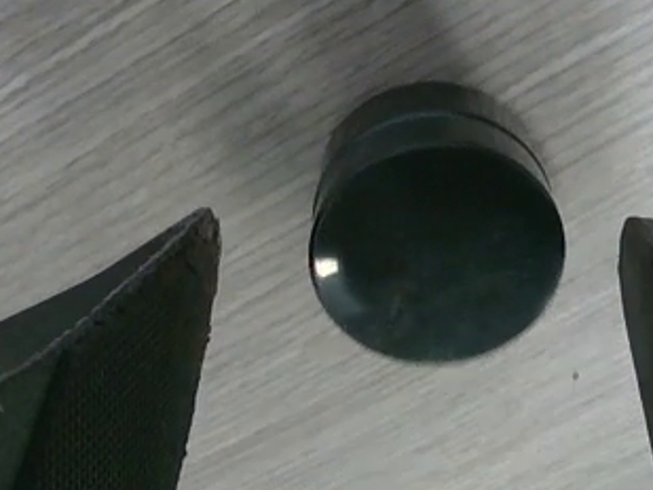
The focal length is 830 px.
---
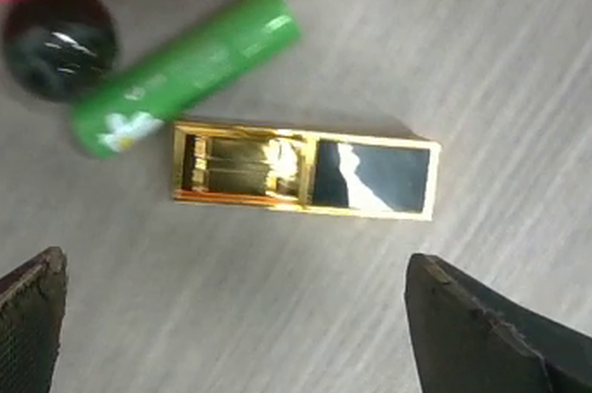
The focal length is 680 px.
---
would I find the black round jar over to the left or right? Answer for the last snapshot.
Left
